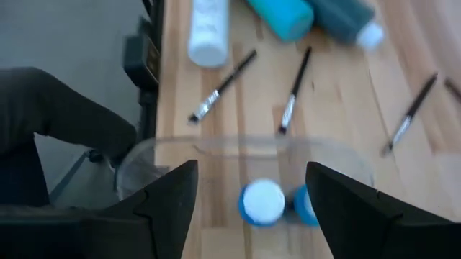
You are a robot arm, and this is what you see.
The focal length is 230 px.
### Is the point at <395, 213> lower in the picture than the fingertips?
Yes

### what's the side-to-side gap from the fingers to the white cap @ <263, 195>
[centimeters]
Right by 1 cm

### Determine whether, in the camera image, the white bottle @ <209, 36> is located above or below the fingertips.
Above

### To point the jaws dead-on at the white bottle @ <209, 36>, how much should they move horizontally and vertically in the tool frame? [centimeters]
Left by 4 cm, then up by 6 cm

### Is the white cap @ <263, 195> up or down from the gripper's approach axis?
Down

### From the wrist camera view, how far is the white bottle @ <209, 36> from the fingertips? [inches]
Approx. 8 in

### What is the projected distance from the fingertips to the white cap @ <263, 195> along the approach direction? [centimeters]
Approx. 3 cm

